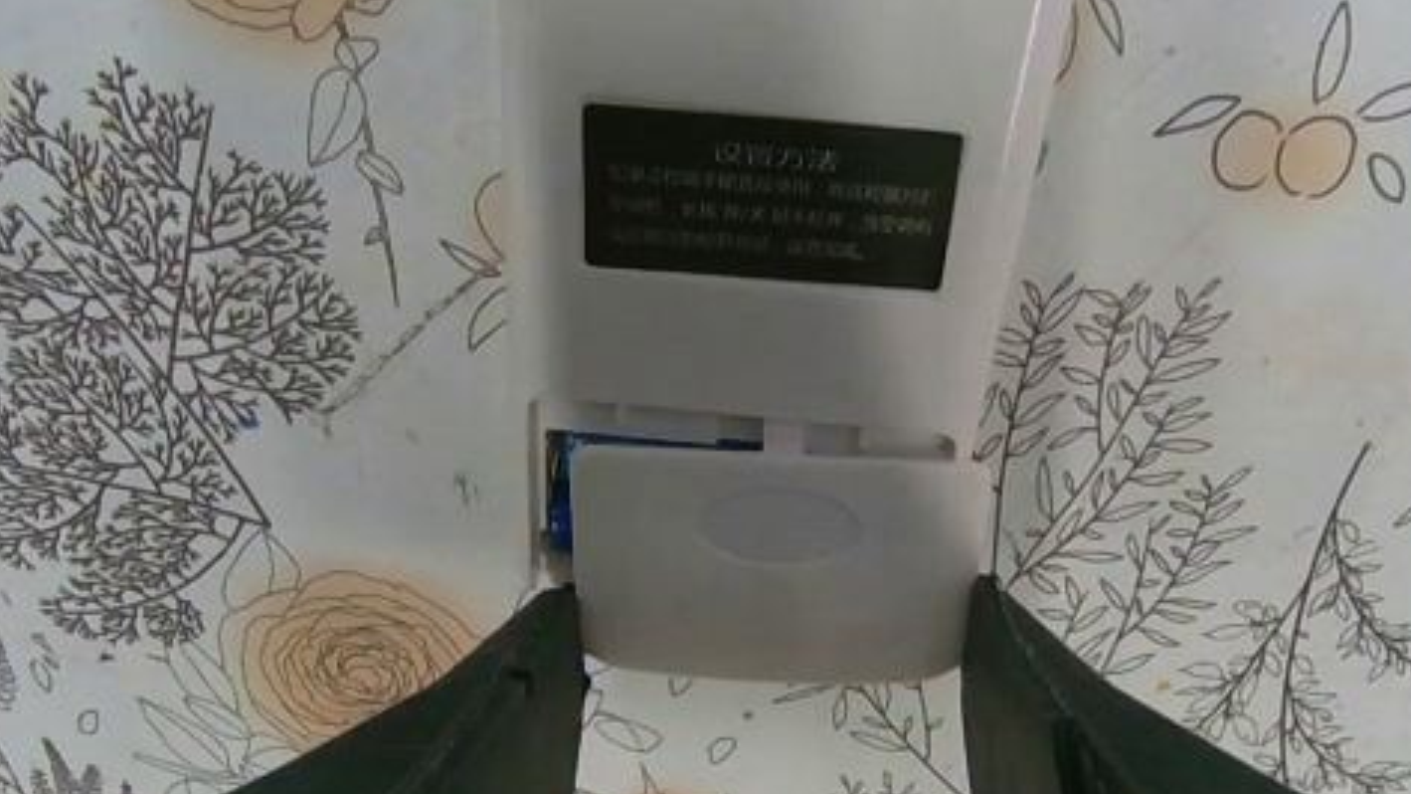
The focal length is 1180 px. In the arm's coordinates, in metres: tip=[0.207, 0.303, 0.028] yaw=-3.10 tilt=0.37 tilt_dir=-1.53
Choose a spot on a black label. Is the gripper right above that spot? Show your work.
Black label: pixel (711, 195)
Spot straight below the gripper: (777, 614)
Gap right in the picture ≈ -0.006 m
Gap up in the picture ≈ 0.055 m
Picture right, in the arm's axes = (cos(yaw), sin(yaw)) = (cos(-3.10), sin(-3.10)) = (-0.999, -0.042)
Picture up, in the arm's axes = (-sin(yaw), cos(yaw)) = (0.042, -0.999)
Move = gap right × picture right + gap up × picture up = -0.006 × (-0.999, -0.042) + 0.055 × (0.042, -0.999) = (0.008, -0.055) m
Target = tip + move = (0.207, 0.303) + (0.008, -0.055) = (0.215, 0.248) m
Length of the move = √(0.008² + (-0.055)²) = 0.056 m
Lined up (within 0.02 m)? 0.056 ≥ 0.02, so no
